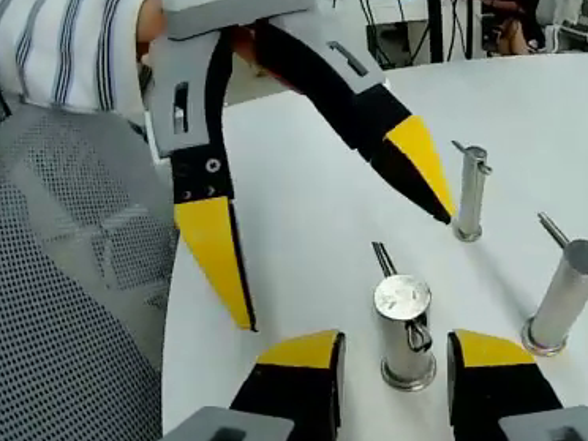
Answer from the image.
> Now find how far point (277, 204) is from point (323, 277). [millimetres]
about 91 mm
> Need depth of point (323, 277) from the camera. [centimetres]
about 20.6 cm
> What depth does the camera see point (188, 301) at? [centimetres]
about 21.7 cm
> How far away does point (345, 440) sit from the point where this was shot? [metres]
about 0.127 m
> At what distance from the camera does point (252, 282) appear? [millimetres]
about 217 mm
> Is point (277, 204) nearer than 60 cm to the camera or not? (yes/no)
yes
